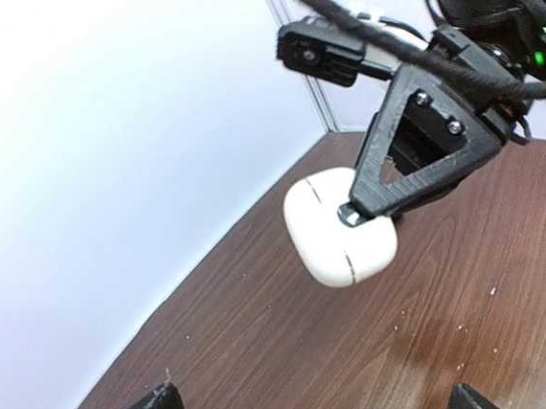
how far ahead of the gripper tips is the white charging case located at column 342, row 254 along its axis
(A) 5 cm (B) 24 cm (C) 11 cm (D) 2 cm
A
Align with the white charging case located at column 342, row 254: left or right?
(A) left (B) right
B
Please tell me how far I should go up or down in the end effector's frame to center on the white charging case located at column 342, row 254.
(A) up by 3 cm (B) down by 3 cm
A
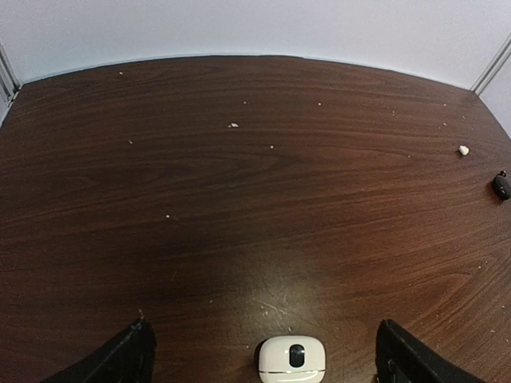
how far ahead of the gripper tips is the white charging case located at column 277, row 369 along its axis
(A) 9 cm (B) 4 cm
B
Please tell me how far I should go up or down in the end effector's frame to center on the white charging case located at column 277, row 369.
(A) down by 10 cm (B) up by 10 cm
A
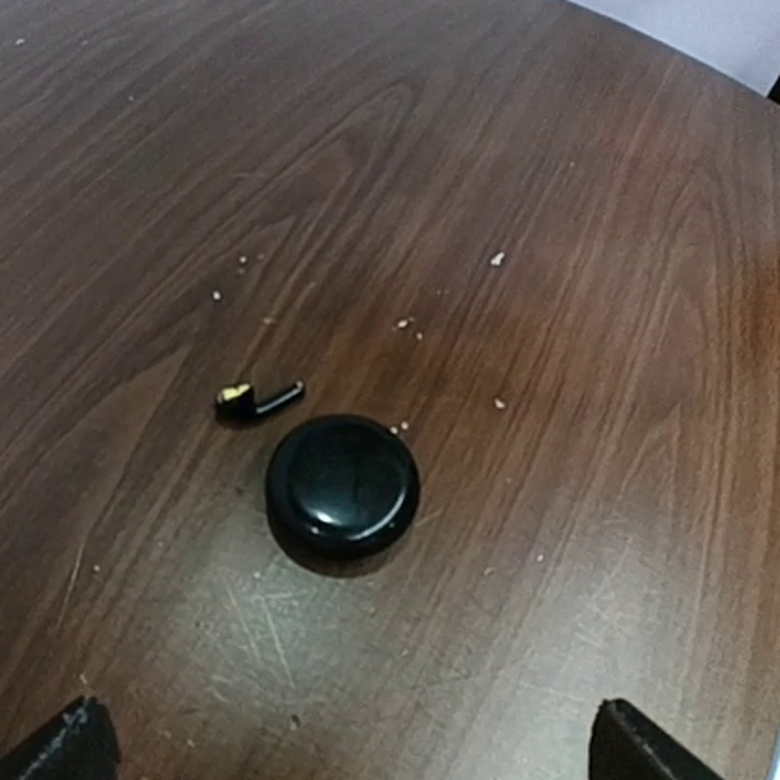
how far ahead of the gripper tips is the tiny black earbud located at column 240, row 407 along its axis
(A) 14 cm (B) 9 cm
A
